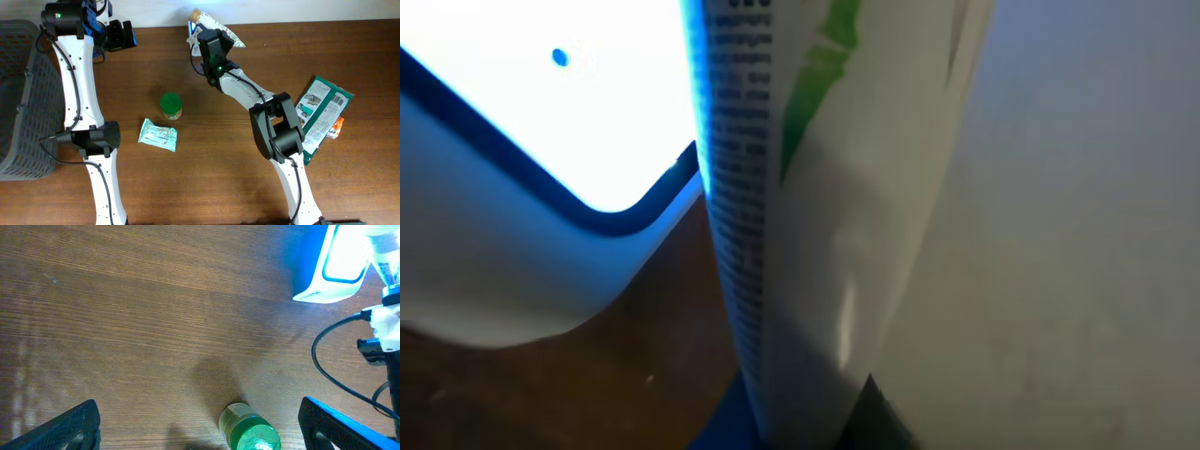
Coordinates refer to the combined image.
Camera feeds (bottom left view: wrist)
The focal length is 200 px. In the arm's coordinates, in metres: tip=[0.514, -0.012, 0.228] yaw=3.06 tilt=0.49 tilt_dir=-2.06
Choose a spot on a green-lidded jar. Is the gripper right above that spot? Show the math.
Green-lidded jar: at (250, 430)
Where the gripper would land: (170, 357)
Gap right in the image ≈ 0.102 m
Gap up in the image ≈ -0.092 m
Image right, in the arm's axes = (cos(yaw), sin(yaw)) = (cos(3.06), sin(3.06)) = (-0.997, 0.082)
Image up, in the arm's axes = (-sin(yaw), cos(yaw)) = (-0.082, -0.997)
Move = gap right × image right + gap up × image up = 0.102 × (-0.997, 0.082) + (-0.092) × (-0.082, -0.997) = (-0.094, 0.100) m
Target = tip + move = (0.514, -0.012) + (-0.094, 0.100) = (0.420, 0.088) m
Distance to move = √((-0.094)² + 0.100²) = 0.137 m
Lined up (within 0.02 m)? 0.137 ≥ 0.02, so no
